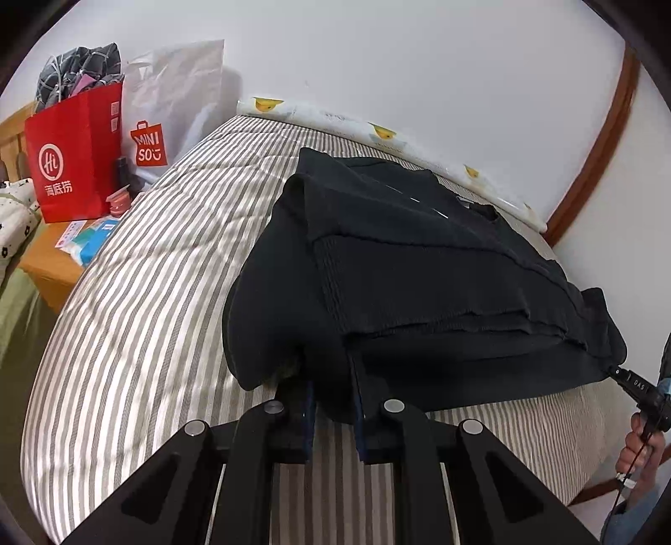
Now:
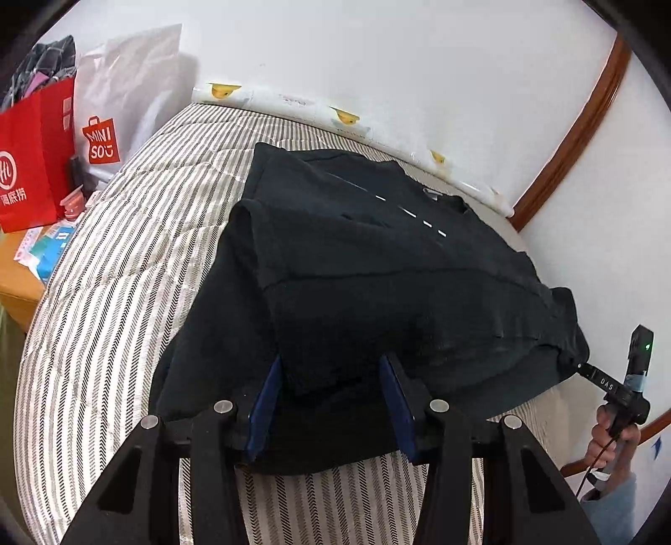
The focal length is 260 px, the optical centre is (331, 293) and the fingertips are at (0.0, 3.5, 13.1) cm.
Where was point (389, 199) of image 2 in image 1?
[423, 201]
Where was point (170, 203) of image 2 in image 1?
[221, 196]
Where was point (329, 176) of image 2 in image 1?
[368, 179]
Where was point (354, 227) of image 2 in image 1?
[393, 207]
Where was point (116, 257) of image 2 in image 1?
[168, 234]
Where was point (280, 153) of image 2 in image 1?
[323, 157]
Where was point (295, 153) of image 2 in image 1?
[337, 159]
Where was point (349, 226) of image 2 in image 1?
[388, 205]
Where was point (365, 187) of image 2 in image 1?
[401, 190]
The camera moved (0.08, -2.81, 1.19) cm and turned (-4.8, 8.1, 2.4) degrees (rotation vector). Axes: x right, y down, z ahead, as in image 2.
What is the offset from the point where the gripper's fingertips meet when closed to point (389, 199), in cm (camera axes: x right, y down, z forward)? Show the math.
In image 1: (423, 201)
Lens distortion: too large to triangulate
Estimated depth ≈ 29.8 cm
Right of the camera ≈ 7.2 cm
Down from the camera ≈ -11.5 cm
From the fingertips = (right, down, depth) - fingertips = (7.2, -11.5, 29.8) - (0.0, 3.5, 13.1) = (7.2, -15.0, 16.7) cm
Would closing now pinch that exact spot? no
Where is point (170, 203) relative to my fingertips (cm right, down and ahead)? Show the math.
In image 1: (221, 196)
Lens distortion: too large to triangulate
Estimated depth ≈ 18.4 cm
Right of the camera ≈ -13.9 cm
Down from the camera ≈ -7.8 cm
From the fingertips = (right, down, depth) - fingertips = (-13.9, -7.8, 18.4) - (0.0, 3.5, 13.1) = (-13.9, -11.3, 5.3) cm
Would closing now pinch that exact spot? no
